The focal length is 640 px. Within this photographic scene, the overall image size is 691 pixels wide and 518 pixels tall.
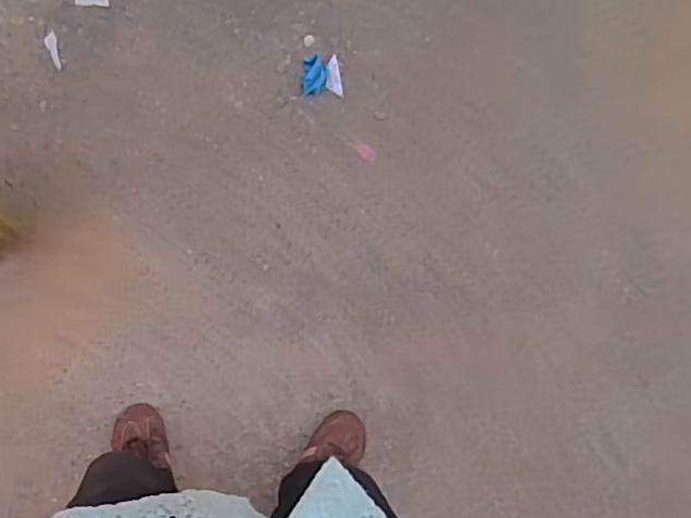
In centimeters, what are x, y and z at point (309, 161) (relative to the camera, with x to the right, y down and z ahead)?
(-7.6, -18.9, 126.4)

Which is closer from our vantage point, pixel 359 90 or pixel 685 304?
pixel 359 90

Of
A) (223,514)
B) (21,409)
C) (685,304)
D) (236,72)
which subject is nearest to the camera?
(223,514)

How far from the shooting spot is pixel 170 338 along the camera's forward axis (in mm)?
1160

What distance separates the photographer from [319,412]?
1.224 meters

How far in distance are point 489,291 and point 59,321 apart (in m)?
0.842

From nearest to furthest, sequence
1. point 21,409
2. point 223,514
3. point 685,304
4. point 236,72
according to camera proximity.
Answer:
point 223,514, point 21,409, point 236,72, point 685,304

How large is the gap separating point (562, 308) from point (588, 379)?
6.38 inches

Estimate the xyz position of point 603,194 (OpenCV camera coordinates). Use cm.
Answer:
(52.2, -12.9, 145.3)

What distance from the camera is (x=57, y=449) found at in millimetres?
1087

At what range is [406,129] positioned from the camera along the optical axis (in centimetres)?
132.0

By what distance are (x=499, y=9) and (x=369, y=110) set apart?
350 millimetres

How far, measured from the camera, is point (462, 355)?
1.317 meters

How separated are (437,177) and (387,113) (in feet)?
0.527

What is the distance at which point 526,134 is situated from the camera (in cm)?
139.7

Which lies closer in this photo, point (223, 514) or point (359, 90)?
point (223, 514)

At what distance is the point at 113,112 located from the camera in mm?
1161

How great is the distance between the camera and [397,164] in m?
1.312

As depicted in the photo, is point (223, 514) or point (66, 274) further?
point (66, 274)

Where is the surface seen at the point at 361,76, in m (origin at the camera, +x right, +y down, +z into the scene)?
(0.023, -0.354, 1.298)

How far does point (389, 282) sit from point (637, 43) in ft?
2.443

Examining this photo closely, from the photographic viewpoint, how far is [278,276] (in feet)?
4.016

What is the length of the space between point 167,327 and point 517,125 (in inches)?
31.90
